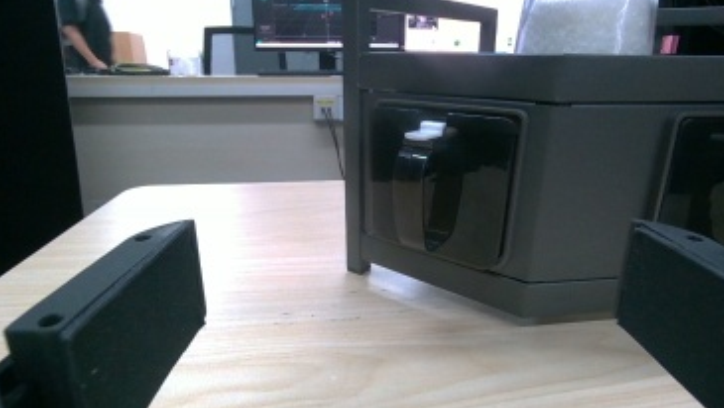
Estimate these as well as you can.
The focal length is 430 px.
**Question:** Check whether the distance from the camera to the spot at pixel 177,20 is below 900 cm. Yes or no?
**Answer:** Yes.

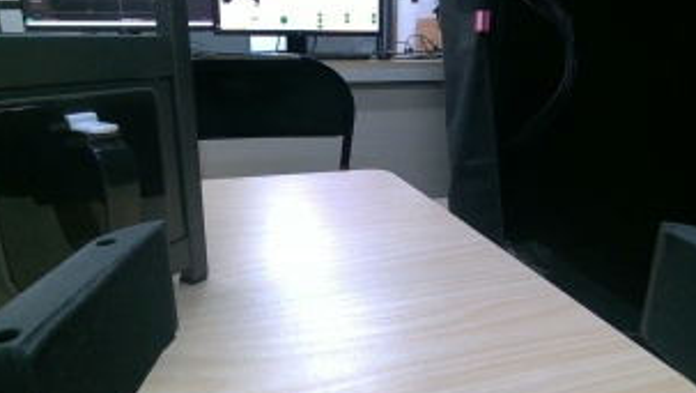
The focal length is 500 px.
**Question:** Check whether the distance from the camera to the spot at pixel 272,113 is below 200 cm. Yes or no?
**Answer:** Yes.

